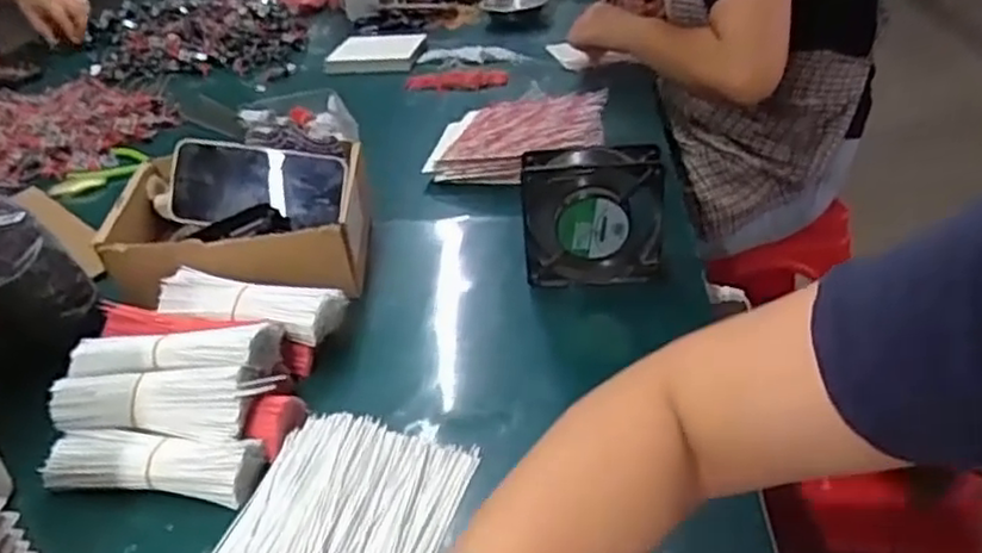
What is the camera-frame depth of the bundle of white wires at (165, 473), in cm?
55.4
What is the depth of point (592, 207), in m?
0.687
